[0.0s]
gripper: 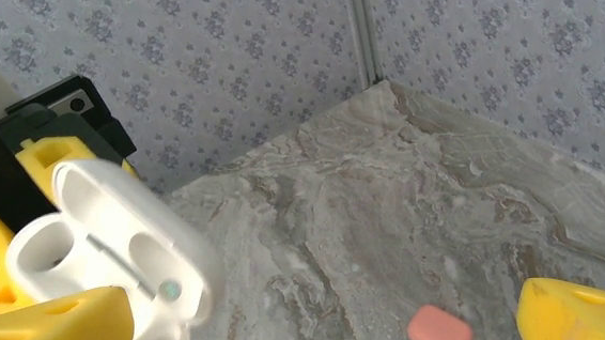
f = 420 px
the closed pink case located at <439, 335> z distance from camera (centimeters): 40.6
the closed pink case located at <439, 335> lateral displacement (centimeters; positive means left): -11.7
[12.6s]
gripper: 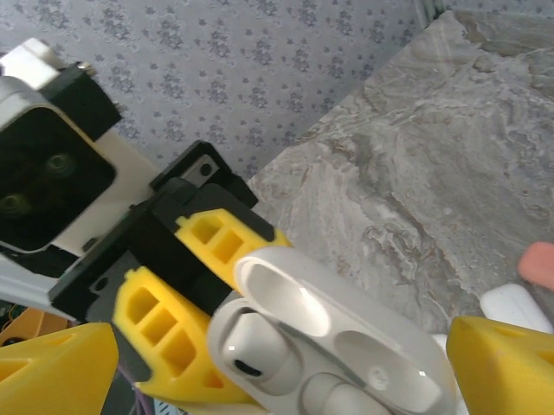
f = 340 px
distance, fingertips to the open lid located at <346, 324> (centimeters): 2.4
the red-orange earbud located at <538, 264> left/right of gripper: right
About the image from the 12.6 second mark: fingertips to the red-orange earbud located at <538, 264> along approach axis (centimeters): 20.2
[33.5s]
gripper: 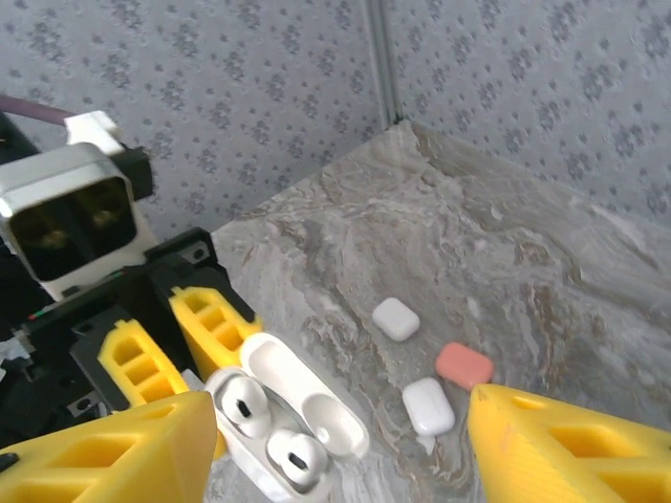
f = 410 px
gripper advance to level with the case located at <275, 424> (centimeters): 4.0
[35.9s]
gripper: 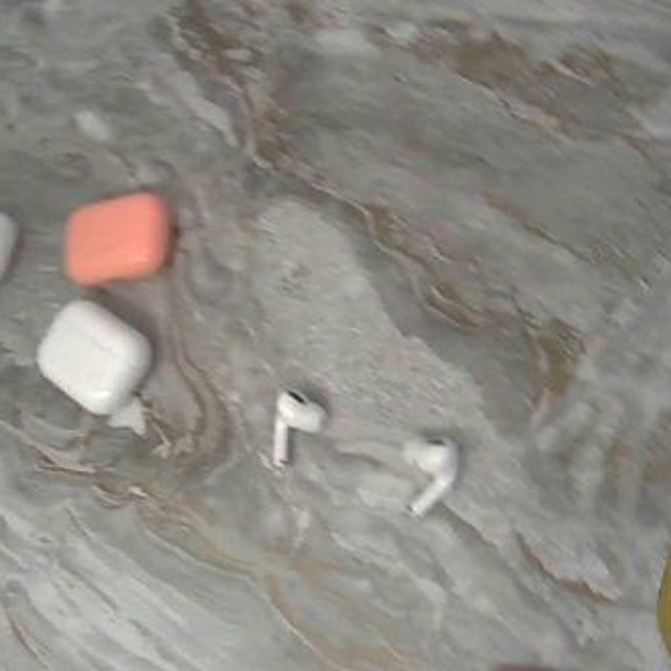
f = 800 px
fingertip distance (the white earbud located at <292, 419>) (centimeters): 25.0
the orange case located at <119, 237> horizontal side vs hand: left
